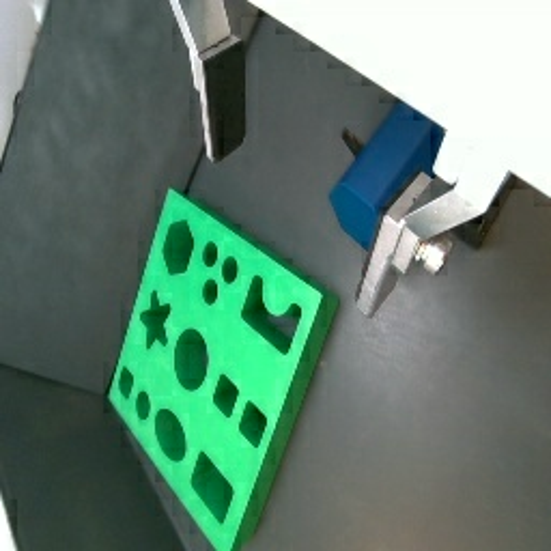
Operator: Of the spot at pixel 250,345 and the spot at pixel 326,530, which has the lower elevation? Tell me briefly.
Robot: The spot at pixel 326,530 is lower.
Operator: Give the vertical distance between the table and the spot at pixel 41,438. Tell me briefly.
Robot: It's 9.3cm up.
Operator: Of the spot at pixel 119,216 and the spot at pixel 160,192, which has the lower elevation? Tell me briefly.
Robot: The spot at pixel 160,192 is lower.
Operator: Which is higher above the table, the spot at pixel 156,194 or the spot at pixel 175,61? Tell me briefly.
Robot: The spot at pixel 175,61 is higher.
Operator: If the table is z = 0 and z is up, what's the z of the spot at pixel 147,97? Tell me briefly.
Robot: It's 6.8cm up.
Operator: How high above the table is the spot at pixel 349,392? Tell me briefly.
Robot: It's 0.0cm up.
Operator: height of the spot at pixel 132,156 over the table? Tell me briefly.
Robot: Its height is 6.2cm.
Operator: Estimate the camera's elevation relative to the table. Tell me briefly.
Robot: The camera is at 34.0cm.
